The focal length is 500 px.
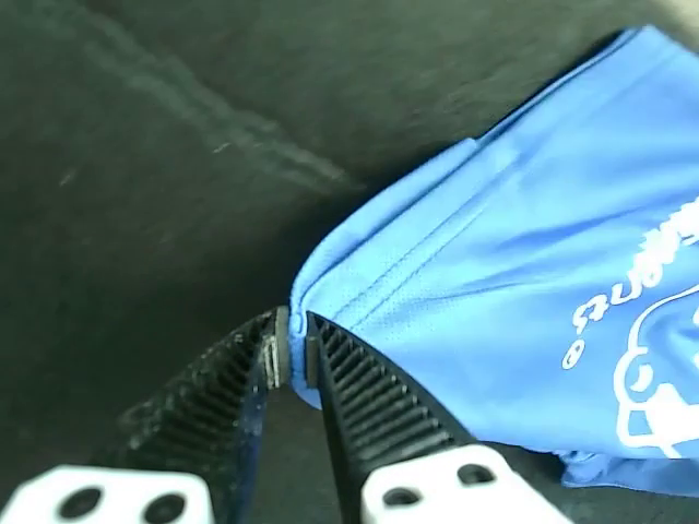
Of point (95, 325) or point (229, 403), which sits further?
point (95, 325)

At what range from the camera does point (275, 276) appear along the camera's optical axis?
0.20 m

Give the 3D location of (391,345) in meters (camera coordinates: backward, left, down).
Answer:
(-0.174, -0.019, 0.032)

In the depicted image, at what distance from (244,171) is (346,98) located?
0.05m

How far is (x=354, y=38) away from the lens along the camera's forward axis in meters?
0.17

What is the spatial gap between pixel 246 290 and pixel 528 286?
11.2 centimetres

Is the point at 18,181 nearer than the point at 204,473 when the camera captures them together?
No

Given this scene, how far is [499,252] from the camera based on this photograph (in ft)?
0.60

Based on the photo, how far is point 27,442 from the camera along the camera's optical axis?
23.7cm

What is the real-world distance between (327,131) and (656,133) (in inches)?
4.74

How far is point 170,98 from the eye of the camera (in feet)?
0.58

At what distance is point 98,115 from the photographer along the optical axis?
17.9 cm

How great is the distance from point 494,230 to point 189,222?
11.6 centimetres

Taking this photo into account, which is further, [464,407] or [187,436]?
[464,407]

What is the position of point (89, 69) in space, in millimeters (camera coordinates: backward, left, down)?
(-173, 86, -64)

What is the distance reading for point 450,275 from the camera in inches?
7.04

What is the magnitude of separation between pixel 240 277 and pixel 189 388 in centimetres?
10.7

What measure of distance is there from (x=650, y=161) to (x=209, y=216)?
16.7cm

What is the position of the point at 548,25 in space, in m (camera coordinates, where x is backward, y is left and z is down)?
(-0.172, -0.073, -0.079)

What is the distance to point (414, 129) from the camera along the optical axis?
0.18m

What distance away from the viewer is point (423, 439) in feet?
0.29
